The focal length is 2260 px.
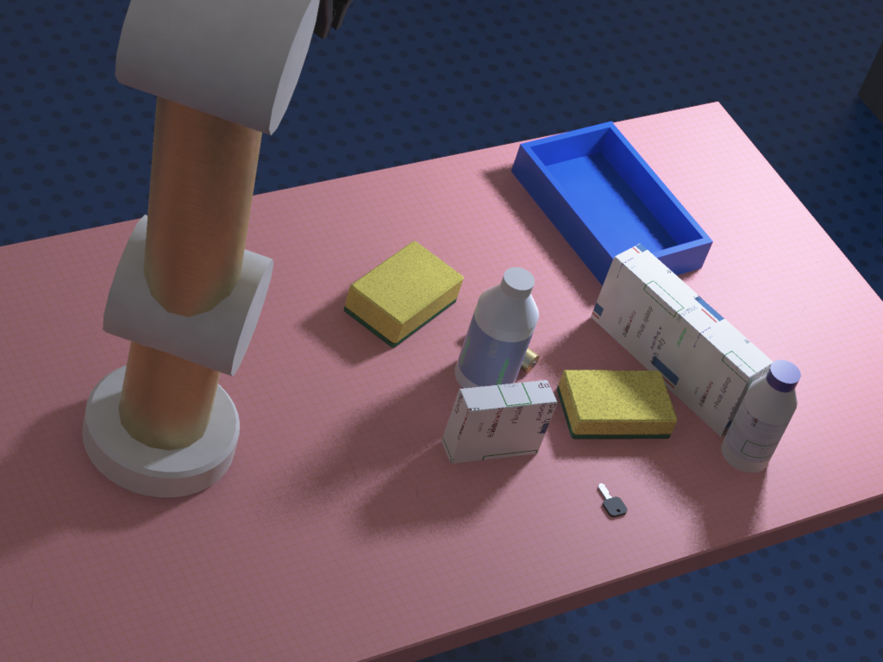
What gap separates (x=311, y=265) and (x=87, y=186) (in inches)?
47.37

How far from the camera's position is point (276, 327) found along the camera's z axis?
218.4 cm

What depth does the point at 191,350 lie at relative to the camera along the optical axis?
1.887 m

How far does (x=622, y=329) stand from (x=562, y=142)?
0.851 feet

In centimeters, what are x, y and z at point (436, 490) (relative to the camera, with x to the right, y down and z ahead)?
(-0.4, 14.7, 208.8)

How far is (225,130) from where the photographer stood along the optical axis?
1635 millimetres

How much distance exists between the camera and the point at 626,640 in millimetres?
3016

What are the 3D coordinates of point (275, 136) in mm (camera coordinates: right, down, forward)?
(-261, -306, 3551)

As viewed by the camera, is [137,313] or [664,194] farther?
[664,194]

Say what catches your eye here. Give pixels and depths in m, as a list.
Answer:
- box (679, 336): 2.206 m

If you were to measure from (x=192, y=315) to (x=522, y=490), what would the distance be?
40.7 centimetres

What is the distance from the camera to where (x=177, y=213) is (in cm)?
173.6

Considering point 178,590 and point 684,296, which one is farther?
point 684,296

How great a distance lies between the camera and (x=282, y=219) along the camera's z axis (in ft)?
7.513

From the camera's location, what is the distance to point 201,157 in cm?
166.3

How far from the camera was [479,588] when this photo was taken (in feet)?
6.624

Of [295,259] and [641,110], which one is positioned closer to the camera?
[295,259]

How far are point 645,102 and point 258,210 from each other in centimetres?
164.4
